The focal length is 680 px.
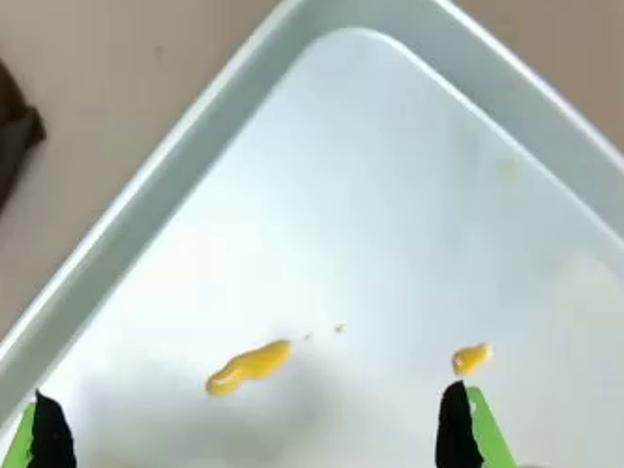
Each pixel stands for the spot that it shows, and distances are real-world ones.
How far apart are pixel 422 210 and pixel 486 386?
0.252ft

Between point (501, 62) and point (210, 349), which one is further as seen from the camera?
point (501, 62)

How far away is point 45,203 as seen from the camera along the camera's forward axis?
0.235 metres

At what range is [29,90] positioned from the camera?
0.239m

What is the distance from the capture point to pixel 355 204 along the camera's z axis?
26.4cm

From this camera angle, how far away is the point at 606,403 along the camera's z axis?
28.4 cm

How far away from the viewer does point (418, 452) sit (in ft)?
0.847

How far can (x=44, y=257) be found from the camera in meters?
0.233

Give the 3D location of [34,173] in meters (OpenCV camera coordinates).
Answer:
(-0.102, -0.022, 0.236)

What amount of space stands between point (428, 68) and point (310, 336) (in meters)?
0.122

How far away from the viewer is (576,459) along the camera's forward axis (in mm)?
276

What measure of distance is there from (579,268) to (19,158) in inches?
9.30

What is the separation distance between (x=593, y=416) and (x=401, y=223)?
12.6 cm

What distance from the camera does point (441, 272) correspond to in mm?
270

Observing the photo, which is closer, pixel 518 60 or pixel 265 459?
pixel 265 459

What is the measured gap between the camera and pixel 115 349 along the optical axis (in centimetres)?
23.3

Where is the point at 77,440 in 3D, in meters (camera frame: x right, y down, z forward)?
(-0.082, 0.075, 0.226)

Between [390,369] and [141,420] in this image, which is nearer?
[141,420]

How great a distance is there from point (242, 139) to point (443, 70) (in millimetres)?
92

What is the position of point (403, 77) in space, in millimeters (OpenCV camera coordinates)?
(39, -65, 277)

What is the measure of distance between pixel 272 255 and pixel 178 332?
0.045m
